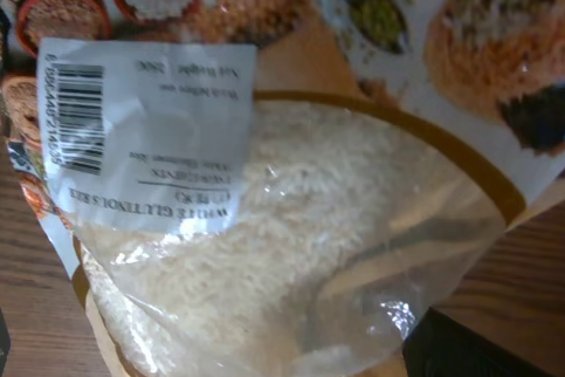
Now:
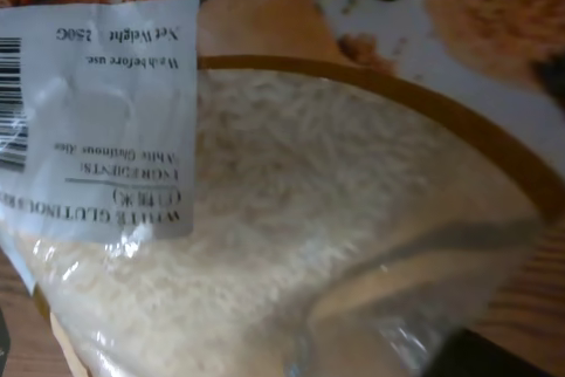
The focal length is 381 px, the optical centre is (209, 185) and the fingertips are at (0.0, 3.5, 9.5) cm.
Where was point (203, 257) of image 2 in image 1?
[239, 246]
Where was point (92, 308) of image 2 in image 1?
[140, 287]
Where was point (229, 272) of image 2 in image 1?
[258, 258]
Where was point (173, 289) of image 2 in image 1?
[211, 272]
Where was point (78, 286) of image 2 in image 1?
[131, 268]
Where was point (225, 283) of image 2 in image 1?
[253, 268]
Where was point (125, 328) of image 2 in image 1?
[166, 304]
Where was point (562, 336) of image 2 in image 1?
[521, 319]
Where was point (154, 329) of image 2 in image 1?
[190, 305]
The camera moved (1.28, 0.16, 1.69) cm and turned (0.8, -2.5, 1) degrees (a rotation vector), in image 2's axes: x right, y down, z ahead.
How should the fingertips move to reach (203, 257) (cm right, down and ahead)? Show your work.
Same point in image 1: (239, 246)
Lens distortion: small
Corrected for the turn = (239, 246) rotated by (-0.8, 2.5, -1) degrees = (257, 251)
Parallax in x = 257 - 203 = 54 px
Pixels from centre = 257 - 209 = 48 px
Depth = (focal length * move right - pixels from centre * move ahead) / parallax = (381 * 1.28 - 48 * 1.69) / 54 = (487.68 - 81.12) / 54 = 406.56 / 54 = 7.5 cm
Right of the camera = (x - centre x) * depth / focal length = (203 - 209) * 7.5 / 381 = -0.1 cm
Down from the camera = (y - centre y) * depth / focal length = (257 - 185) * 7.5 / 381 = 1.4 cm
From the fingertips = (right, down, depth) - fingertips = (-0.1, 1.4, 7.5) - (0.0, 3.5, 9.5) = (-0.1, -2.1, -2.0) cm
Is that point where the fingertips would close? no
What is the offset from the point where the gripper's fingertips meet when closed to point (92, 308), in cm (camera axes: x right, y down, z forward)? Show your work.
Same point in image 1: (140, 287)
Lens distortion: small
Corrected for the turn = (140, 287) rotated by (-0.8, 2.5, -1) degrees = (159, 293)
Parallax in x = 159 - 92 = 67 px
Pixels from centre = 159 - 209 = -50 px
Depth = (focal length * move right - pixels from centre * move ahead) / parallax = (381 * 1.28 - (-50) * 1.69) / 67 = (487.68 - (-84.5)) / 67 = 572.18 / 67 = 8.5 cm
Right of the camera = (x - centre x) * depth / focal length = (92 - 209) * 8.5 / 381 = -2.6 cm
Down from the camera = (y - centre y) * depth / focal length = (308 - 185) * 8.5 / 381 = 2.7 cm
From the fingertips = (right, down, depth) - fingertips = (-2.6, 2.7, 8.5) - (0.0, 3.5, 9.5) = (-2.6, -0.8, -1.0) cm
Is that point where the fingertips would close? maybe
